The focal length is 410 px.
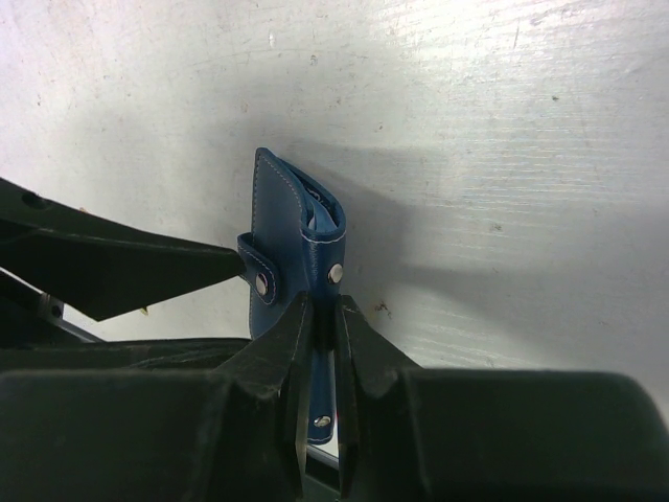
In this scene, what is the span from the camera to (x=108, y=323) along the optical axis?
0.37m

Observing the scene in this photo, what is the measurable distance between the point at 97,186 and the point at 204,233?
0.11 metres

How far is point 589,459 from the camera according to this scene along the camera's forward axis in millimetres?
29

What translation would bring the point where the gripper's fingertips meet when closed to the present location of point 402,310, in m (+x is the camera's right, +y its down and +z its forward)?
(0.032, 0.006, 0.018)

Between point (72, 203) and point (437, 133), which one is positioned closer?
point (437, 133)

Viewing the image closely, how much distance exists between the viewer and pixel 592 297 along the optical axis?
124mm

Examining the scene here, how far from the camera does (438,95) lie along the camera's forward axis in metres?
0.13

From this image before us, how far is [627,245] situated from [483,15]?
76 mm

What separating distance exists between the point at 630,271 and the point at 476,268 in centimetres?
4.4

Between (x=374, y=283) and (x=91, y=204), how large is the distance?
0.24 meters

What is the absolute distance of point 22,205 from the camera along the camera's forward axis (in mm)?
143

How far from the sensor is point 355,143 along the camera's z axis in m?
0.15

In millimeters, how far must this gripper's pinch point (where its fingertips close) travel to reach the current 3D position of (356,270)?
30

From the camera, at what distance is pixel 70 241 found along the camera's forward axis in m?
0.15

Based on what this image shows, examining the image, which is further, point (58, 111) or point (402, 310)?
point (58, 111)

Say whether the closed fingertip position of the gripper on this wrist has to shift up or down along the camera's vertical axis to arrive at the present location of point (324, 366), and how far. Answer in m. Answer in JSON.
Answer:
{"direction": "down", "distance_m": 0.023}

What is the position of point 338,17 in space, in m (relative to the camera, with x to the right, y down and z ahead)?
(0.002, -0.079, 0.139)

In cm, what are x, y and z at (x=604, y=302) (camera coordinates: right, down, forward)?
(8.2, 1.6, 12.2)

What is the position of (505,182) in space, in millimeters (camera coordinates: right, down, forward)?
(53, -21, 127)

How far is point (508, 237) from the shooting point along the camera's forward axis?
0.434ft

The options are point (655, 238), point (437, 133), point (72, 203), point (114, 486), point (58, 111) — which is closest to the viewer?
point (114, 486)

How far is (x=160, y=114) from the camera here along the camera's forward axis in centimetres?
21.6

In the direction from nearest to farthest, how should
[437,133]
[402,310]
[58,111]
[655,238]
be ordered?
[655,238] → [437,133] → [402,310] → [58,111]

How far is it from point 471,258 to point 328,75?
83mm

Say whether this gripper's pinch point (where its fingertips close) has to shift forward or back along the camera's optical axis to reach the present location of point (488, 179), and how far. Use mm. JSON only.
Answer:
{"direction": "back", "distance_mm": 20}

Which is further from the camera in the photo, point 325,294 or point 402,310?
point 402,310

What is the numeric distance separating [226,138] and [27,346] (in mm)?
116
